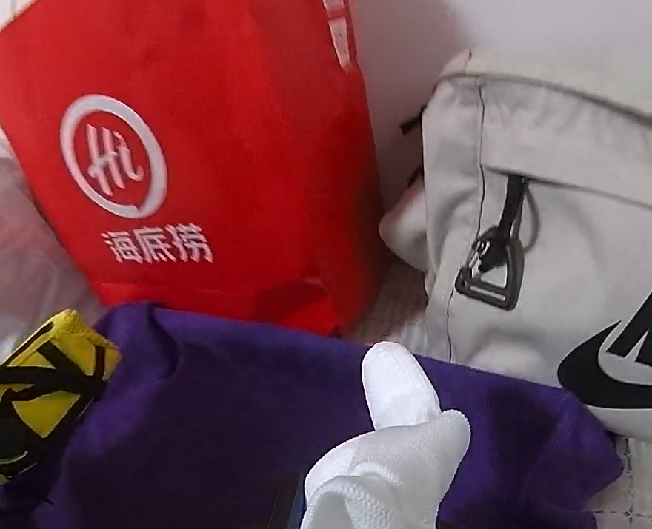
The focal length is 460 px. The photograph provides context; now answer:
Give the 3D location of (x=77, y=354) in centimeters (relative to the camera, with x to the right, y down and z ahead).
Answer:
(-14.3, 4.4, 23.1)

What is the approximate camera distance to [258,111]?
0.205 m

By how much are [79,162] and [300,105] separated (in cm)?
14.7

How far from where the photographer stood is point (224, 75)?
197mm

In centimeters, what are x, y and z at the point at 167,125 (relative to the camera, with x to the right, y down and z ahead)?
(-8.1, -7.5, 22.0)

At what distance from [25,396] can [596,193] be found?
29.7 centimetres

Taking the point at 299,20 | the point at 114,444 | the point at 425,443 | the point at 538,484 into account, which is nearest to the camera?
the point at 425,443

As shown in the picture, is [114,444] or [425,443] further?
[114,444]

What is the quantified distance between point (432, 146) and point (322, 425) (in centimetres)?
16.5

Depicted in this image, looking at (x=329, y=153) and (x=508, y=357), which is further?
(x=329, y=153)

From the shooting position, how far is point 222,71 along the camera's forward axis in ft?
0.644

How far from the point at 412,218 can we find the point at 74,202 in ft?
0.741

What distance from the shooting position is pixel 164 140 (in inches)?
8.91

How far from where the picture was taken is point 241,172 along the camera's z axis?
22.7cm

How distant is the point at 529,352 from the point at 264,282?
0.498ft

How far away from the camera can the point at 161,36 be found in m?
0.191

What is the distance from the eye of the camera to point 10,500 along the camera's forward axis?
221 mm

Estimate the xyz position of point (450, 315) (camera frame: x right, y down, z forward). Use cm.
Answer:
(6.5, 2.5, 23.1)

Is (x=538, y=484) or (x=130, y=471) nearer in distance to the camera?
(x=538, y=484)

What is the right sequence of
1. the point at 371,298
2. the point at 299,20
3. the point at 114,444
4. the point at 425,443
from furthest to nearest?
the point at 371,298, the point at 114,444, the point at 299,20, the point at 425,443

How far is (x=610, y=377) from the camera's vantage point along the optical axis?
0.177m

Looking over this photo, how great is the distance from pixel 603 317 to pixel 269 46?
191 mm

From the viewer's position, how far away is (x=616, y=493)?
173 millimetres
